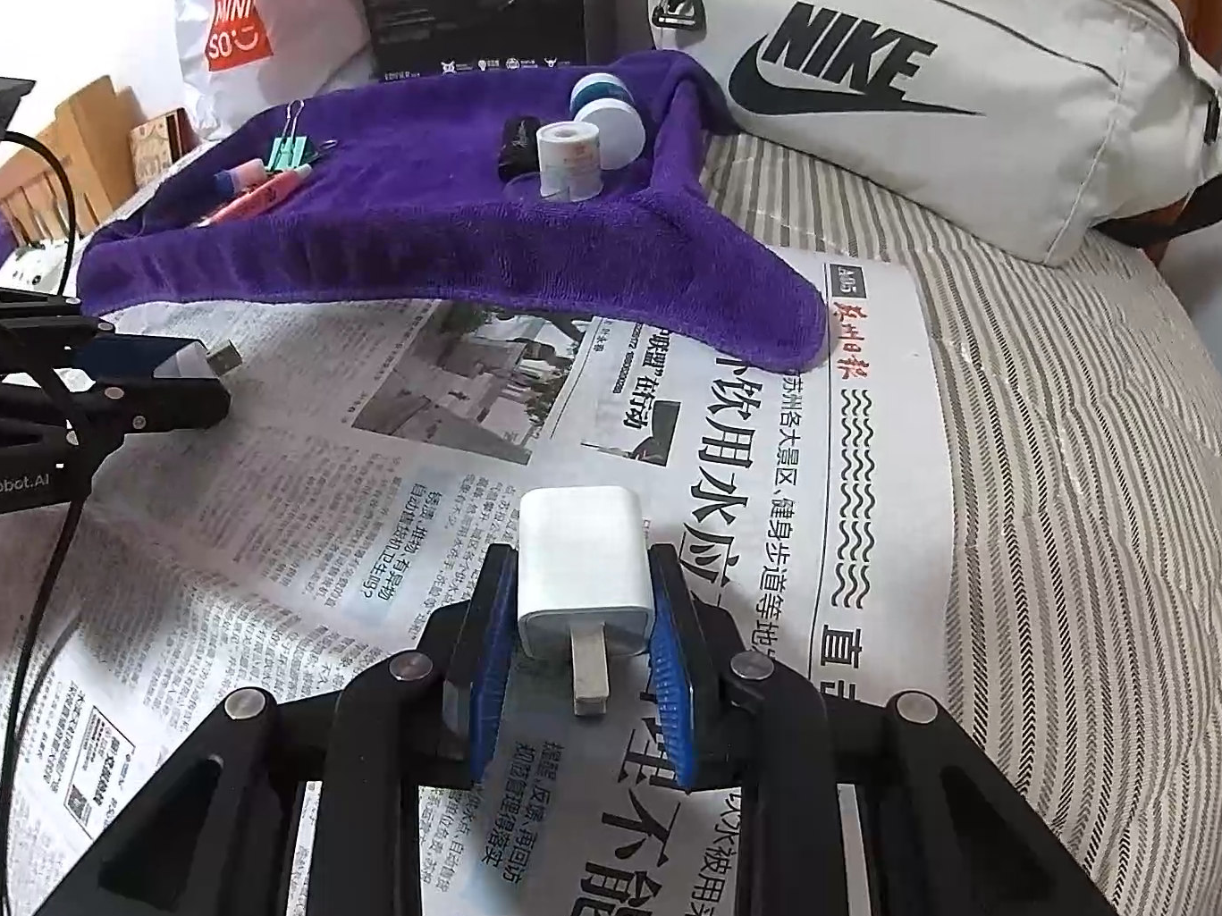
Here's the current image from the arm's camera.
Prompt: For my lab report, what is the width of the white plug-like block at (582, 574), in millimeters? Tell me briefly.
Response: The white plug-like block at (582, 574) is roughly 25 mm across.

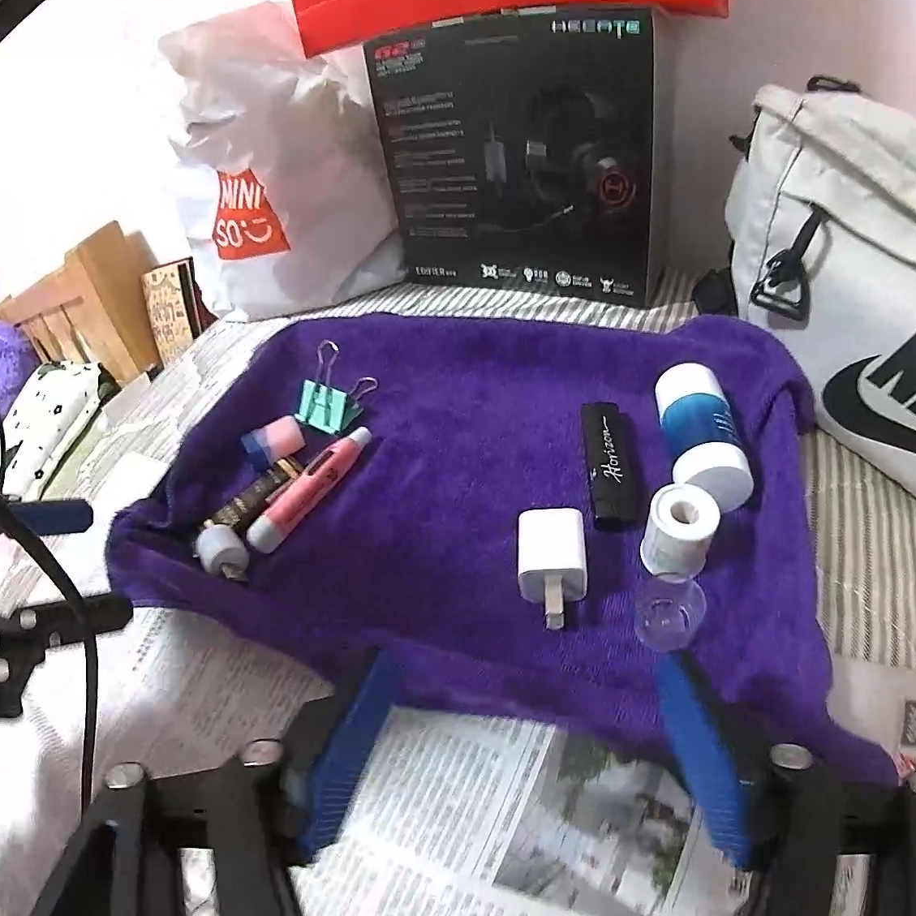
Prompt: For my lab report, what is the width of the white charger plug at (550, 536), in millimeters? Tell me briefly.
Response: The white charger plug at (550, 536) is roughly 26 mm across.

